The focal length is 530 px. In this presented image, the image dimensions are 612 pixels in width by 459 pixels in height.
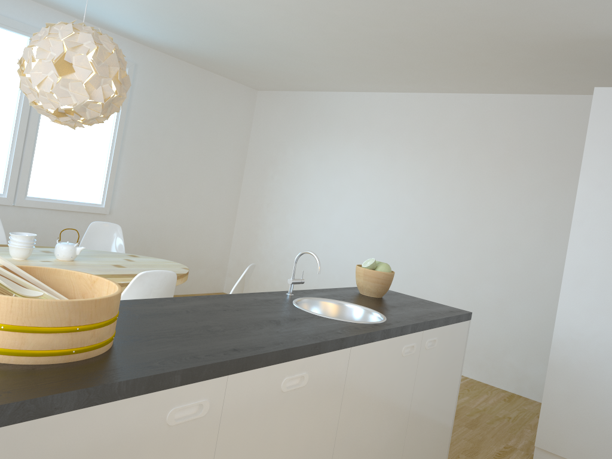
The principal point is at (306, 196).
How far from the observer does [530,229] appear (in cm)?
478

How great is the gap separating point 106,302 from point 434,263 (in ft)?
14.6

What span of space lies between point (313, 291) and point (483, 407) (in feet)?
7.92

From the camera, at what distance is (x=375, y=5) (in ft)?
11.2

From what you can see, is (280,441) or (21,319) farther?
(280,441)

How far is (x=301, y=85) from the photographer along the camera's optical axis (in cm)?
619

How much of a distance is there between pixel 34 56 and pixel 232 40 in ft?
6.82

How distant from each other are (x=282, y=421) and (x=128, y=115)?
4.59 meters

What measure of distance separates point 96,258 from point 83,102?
1.22 m

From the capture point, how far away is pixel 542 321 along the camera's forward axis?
4.63 metres

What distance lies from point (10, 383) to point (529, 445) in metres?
3.57

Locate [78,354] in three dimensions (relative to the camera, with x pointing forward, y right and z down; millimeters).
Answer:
(1172, -504, 350)

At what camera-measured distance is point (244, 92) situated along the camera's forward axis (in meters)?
6.80

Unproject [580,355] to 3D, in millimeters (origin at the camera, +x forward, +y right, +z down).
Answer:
(3242, 1679, 976)

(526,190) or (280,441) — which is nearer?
(280,441)

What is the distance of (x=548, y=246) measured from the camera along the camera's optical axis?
4674 millimetres

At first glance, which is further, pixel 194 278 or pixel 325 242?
pixel 194 278

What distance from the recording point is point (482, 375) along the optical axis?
16.1ft

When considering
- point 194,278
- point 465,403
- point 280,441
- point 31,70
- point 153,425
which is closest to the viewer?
point 153,425

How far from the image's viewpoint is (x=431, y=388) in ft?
8.11

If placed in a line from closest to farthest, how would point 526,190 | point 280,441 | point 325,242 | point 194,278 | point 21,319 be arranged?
point 21,319, point 280,441, point 526,190, point 325,242, point 194,278

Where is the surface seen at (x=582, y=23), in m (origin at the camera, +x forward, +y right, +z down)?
(3.16, 1.65, -1.03)

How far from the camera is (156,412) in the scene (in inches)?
46.8
